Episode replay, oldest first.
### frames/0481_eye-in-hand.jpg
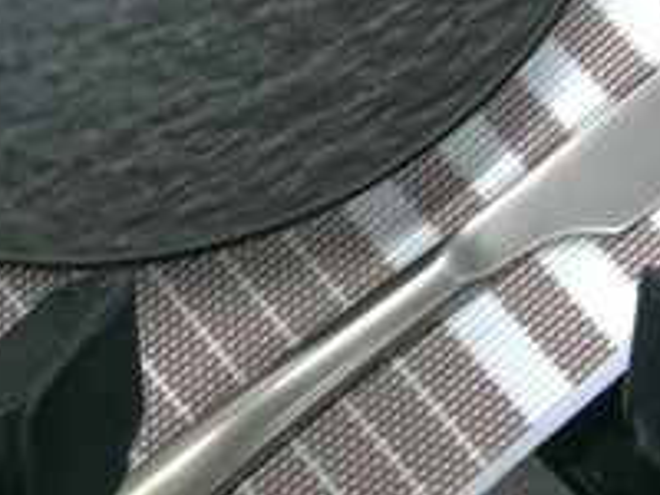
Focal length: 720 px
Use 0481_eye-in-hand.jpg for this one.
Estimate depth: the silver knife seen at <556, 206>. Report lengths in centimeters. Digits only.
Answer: 14.5
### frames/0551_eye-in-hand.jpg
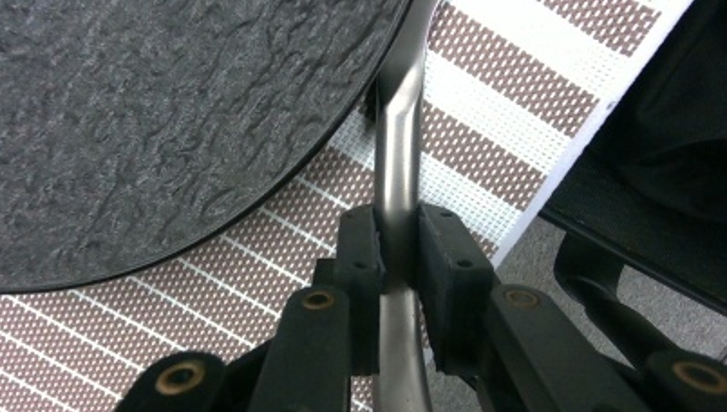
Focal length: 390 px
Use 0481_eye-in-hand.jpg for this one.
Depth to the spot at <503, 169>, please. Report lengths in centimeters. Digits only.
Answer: 14.8
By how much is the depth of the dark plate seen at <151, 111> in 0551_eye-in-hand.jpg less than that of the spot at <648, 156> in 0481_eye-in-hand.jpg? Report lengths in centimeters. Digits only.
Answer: 5.5
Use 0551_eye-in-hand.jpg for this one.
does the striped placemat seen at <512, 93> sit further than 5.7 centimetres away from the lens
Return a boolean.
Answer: true
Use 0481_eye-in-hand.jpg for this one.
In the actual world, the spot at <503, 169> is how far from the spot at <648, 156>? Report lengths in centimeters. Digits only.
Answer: 2.9
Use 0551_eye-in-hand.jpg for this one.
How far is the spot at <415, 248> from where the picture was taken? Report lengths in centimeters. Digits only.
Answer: 9.2
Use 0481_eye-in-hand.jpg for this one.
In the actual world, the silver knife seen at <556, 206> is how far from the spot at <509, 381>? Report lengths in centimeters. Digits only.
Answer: 3.6
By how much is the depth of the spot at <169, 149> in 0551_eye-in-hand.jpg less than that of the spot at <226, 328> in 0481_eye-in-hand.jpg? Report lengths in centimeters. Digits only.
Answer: 5.4
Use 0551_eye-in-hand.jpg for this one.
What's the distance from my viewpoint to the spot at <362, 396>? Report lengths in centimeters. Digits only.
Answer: 10.2
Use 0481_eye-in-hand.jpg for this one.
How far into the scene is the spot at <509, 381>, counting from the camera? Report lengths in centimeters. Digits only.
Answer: 14.2
